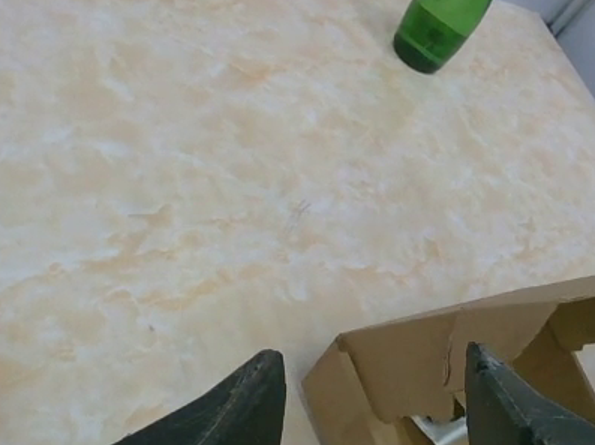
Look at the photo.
1. fingertips—the box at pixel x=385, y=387 distance?
Approx. 15.0 cm
